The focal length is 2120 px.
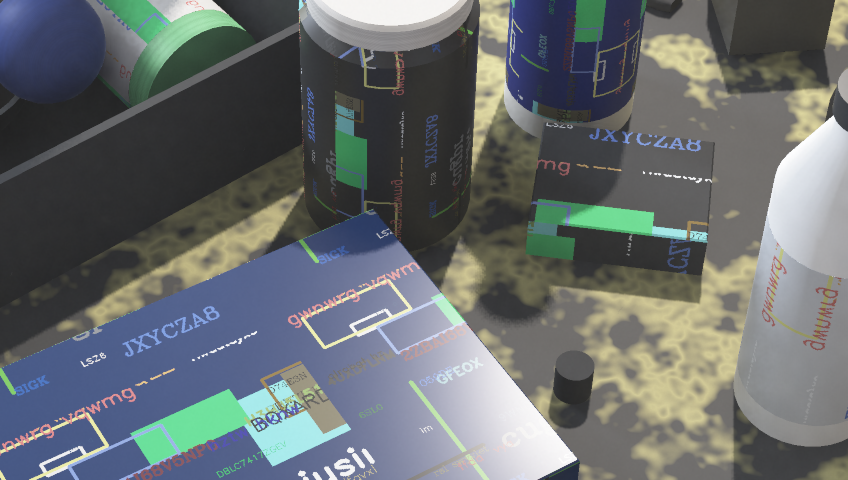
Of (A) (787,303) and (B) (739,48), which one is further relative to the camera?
(B) (739,48)

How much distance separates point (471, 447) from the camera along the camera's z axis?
2.771 feet

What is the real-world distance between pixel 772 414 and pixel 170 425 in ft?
0.870

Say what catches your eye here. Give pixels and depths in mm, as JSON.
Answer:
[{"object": "ball", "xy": [49, 48], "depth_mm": 981}]

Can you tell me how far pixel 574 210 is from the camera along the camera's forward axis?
0.992m

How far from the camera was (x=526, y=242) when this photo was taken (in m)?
0.999

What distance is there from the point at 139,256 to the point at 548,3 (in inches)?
8.93

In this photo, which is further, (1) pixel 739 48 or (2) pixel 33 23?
(1) pixel 739 48

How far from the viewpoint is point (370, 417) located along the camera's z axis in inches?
33.61

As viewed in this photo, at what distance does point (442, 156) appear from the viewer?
0.961 metres

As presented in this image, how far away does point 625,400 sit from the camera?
947mm

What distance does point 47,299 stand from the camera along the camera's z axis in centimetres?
98.0

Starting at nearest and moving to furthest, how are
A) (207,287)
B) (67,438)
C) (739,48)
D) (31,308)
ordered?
(67,438)
(207,287)
(31,308)
(739,48)

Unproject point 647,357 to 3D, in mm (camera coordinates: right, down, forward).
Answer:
(102, 54, 964)

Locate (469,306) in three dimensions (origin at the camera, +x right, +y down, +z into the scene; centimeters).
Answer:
(2.1, 3.1, 98.3)

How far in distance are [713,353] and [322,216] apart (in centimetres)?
19.3

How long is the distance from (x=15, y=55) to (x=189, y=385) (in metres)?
0.210

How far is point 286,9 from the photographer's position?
1052mm
